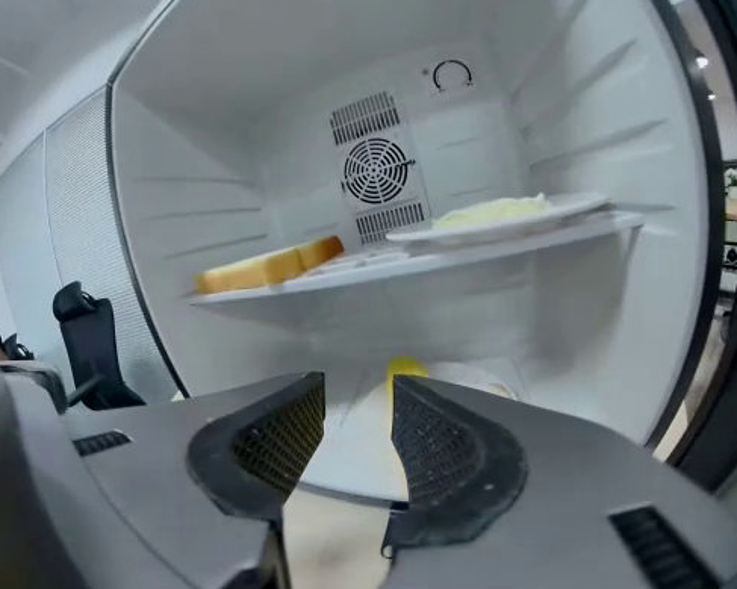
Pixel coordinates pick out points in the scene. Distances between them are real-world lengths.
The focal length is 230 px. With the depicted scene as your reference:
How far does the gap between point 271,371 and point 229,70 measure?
1.166 feet

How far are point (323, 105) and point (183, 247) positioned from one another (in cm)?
24.3

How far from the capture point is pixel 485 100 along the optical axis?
0.188 metres

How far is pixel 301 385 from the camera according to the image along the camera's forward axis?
0.319 ft

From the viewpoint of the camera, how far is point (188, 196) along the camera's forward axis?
0.618 ft

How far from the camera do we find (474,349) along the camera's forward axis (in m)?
0.290

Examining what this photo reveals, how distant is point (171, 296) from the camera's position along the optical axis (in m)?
0.174

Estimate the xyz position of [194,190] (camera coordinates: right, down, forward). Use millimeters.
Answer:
(-191, -110, 194)

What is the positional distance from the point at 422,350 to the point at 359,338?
9.4 cm

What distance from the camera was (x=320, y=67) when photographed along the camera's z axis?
0.183m

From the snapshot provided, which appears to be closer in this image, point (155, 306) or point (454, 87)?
point (155, 306)

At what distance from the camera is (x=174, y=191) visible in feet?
0.567

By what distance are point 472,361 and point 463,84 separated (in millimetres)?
331

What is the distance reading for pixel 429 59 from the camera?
182 mm

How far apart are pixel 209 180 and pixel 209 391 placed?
235 millimetres

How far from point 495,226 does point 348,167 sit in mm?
218

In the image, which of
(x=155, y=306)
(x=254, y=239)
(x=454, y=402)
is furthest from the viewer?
(x=254, y=239)

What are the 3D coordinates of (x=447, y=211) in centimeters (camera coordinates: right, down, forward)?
(9.3, -9.6, 24.9)

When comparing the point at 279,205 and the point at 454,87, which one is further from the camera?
the point at 279,205

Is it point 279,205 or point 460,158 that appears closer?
point 460,158

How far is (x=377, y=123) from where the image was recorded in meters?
0.230

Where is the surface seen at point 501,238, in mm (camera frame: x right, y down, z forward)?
(67, -27, 104)

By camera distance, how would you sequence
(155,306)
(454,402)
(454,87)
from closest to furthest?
1. (454,402)
2. (155,306)
3. (454,87)
